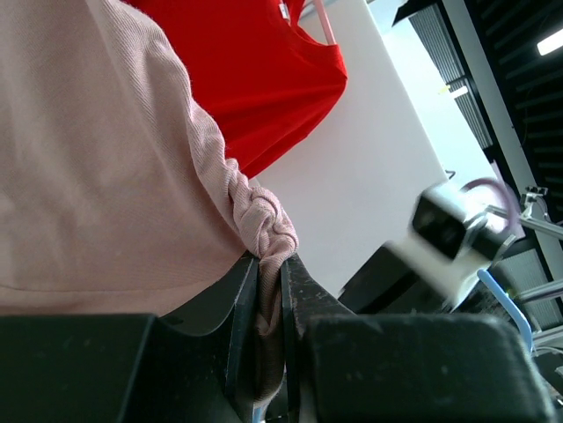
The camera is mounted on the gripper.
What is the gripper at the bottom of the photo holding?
It is pinching the bunched edge of a pale pinkish-beige cloth.
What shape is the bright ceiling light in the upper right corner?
A long, straight bar
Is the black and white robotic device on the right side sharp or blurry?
Blurry
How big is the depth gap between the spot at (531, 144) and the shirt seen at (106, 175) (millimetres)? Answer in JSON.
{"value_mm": 3288}
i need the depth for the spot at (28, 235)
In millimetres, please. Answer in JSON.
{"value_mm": 174}
